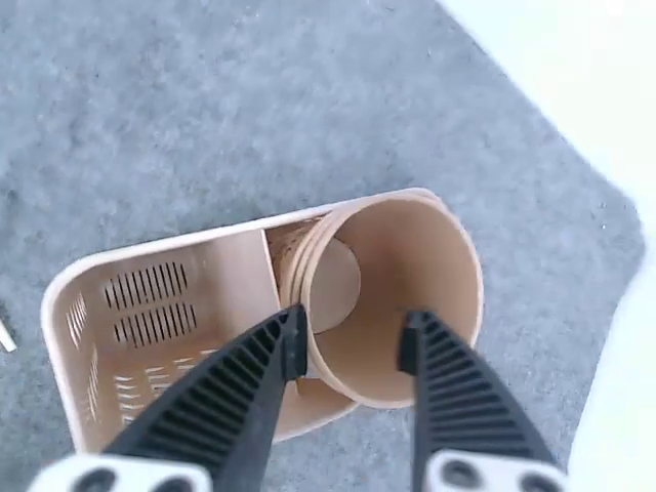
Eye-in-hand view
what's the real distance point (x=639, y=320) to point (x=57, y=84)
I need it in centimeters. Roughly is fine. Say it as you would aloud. fifty-seven centimetres
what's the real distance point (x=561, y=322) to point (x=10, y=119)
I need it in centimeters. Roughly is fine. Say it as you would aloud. forty-eight centimetres
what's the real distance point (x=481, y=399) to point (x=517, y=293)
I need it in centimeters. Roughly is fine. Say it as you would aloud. thirty-seven centimetres
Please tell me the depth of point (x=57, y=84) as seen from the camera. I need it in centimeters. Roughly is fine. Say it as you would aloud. twenty-seven centimetres
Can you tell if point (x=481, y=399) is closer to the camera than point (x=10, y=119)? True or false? true
